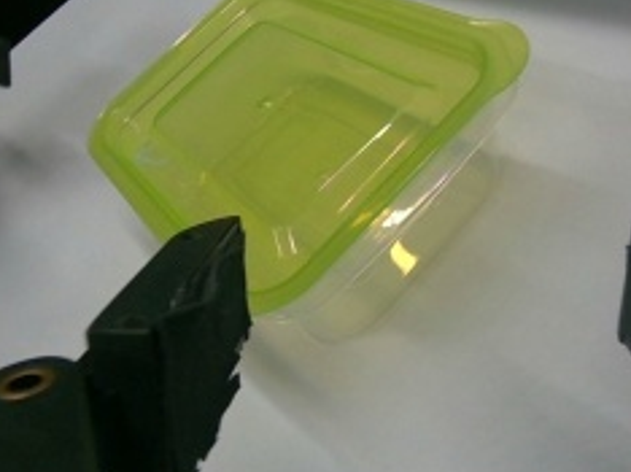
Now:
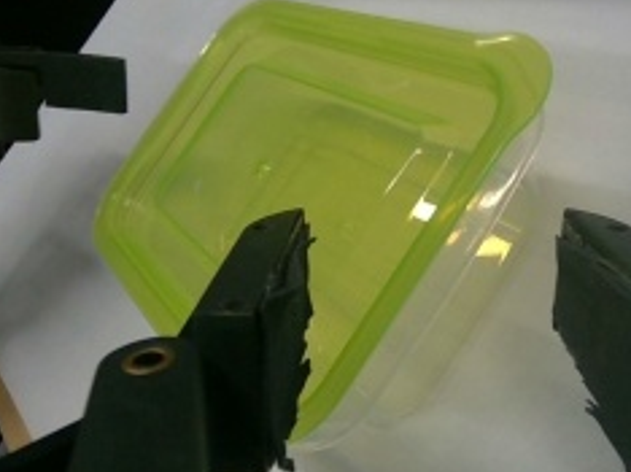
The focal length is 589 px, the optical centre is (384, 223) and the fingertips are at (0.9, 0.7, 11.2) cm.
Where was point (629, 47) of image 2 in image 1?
[588, 63]
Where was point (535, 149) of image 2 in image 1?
[502, 116]
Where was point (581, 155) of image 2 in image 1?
[535, 141]
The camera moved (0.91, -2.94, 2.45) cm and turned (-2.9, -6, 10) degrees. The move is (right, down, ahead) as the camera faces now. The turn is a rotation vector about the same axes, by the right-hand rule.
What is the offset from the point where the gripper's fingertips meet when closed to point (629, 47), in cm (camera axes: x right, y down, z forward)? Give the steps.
Match in image 1: (588, 63)
Lens distortion: small
With the camera's turn undone = (588, 63) rotated by (2.9, 6, -10) degrees = (628, -17)
Shift in y = -17 - 47 = -64 px
Pixels from centre = -17 - 223 = -240 px
Depth = (focal length * move down - pixels from centre * move ahead) / shift = (589 * (-2.94) - (-240) * 2.45) / (-64) = (-1731.66 - (-588)) / (-64) = -1143.66 / (-64) = 17.9 cm
Right of the camera = (x - centre x) * depth / focal length = (629 - 384) * 17.9 / 589 = 7.4 cm
Down from the camera = (y - centre y) * depth / focal length = (47 - 223) * 17.9 / 589 = -5.3 cm
From the fingertips = (right, down, depth) - fingertips = (7.4, -5.3, 17.9) - (0.9, 0.7, 11.2) = (6.5, -6.0, 6.7) cm
Is that point where the fingertips would close? no
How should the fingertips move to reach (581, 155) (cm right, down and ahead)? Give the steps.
Match in image 1: (535, 141)
Lens distortion: small
With the camera's turn undone = (535, 141) rotated by (2.9, 6, -10) degrees = (584, 76)
Shift in y = 76 - 155 = -79 px
Pixels from centre = 76 - 223 = -147 px
Depth = (focal length * move down - pixels from centre * move ahead) / shift = (589 * (-2.94) - (-147) * 2.45) / (-79) = (-1731.66 - (-360.15)) / (-79) = -1371.51 / (-79) = 17.4 cm
Right of the camera = (x - centre x) * depth / focal length = (581 - 384) * 17.4 / 589 = 5.8 cm
Down from the camera = (y - centre y) * depth / focal length = (155 - 223) * 17.4 / 589 = -2.0 cm
From the fingertips = (right, down, depth) - fingertips = (5.8, -2.0, 17.4) - (0.9, 0.7, 11.2) = (4.9, -2.7, 6.2) cm
Is that point where the fingertips would close? no
